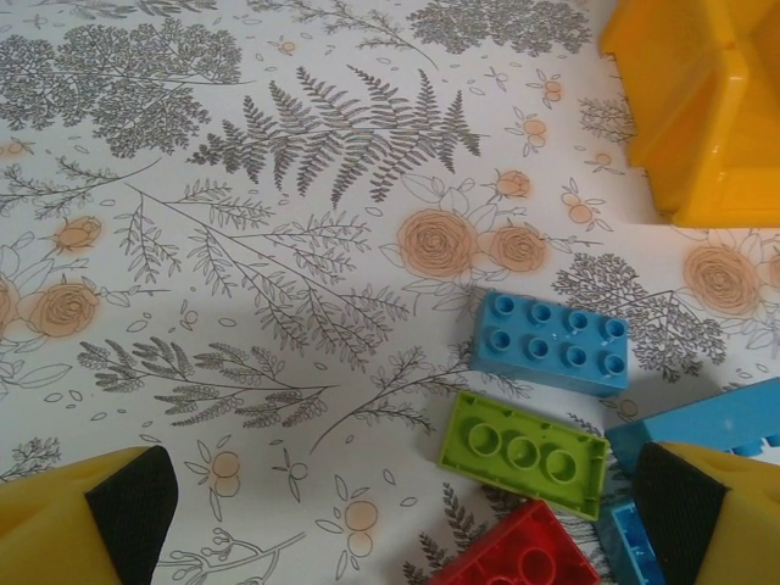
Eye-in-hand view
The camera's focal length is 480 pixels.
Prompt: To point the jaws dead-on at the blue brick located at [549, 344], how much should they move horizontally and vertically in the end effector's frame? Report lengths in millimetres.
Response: 62 millimetres right and 33 millimetres down

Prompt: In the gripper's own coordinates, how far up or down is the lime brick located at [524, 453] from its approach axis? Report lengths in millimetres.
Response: 70 millimetres down

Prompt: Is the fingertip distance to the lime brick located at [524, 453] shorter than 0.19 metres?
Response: yep

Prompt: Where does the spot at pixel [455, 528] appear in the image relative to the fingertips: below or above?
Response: below

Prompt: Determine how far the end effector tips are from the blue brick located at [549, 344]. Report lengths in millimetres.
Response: roughly 120 millimetres

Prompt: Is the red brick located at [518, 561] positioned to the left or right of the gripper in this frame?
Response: right

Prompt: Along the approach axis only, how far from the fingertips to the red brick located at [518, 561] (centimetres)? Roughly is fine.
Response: roughly 4 centimetres

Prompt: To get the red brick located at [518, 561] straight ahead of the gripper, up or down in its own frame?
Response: down

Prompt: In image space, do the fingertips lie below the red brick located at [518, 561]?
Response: nope

